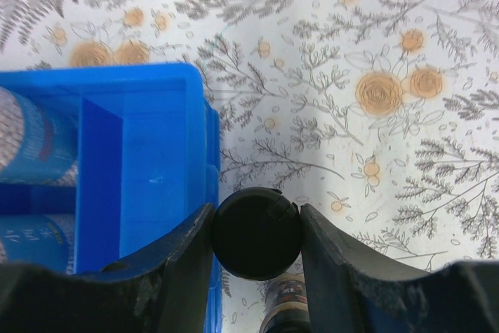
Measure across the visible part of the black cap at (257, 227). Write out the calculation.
Physical size: about 4.0 cm
Edge pixels: (257, 187), (257, 279)
Apparent size = 279 - 187 = 92 px
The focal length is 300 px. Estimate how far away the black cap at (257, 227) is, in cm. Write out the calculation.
Depth = focal length * physical size / apparent size = 300 * 4.0 / 92 = 13.0 cm
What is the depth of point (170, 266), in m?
0.074
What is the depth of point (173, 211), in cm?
25.6
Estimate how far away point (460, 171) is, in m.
0.249
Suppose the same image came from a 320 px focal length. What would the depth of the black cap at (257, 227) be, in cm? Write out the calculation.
Depth = focal length * physical size / apparent size = 320 * 4.0 / 92 = 13.9 cm
